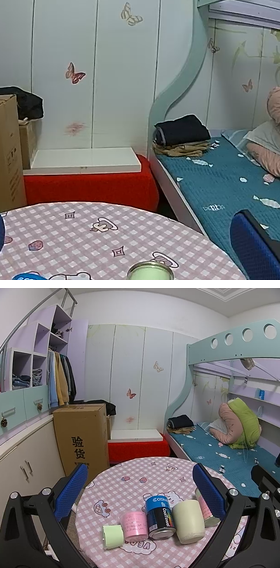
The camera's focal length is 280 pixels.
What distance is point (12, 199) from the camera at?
115 centimeters
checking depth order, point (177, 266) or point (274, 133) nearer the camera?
point (177, 266)
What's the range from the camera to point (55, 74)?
166 centimeters
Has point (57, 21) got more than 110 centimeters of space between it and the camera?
yes
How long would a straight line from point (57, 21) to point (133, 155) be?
96 centimeters
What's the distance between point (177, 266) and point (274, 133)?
133 centimeters
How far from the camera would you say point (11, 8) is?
146 centimeters
